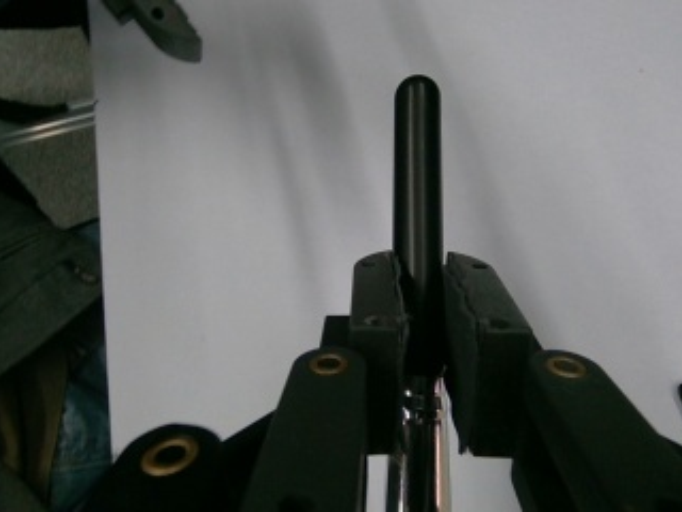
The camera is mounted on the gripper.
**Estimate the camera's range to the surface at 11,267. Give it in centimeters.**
roughly 30.9 centimeters

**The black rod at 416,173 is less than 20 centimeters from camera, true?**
yes

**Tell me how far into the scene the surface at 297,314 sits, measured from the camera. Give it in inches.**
roughly 8.5 inches

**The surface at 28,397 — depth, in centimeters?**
roughly 29.9 centimeters

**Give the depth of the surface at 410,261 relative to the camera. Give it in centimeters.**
roughly 8.9 centimeters

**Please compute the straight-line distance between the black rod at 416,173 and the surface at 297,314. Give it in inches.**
roughly 5.4 inches

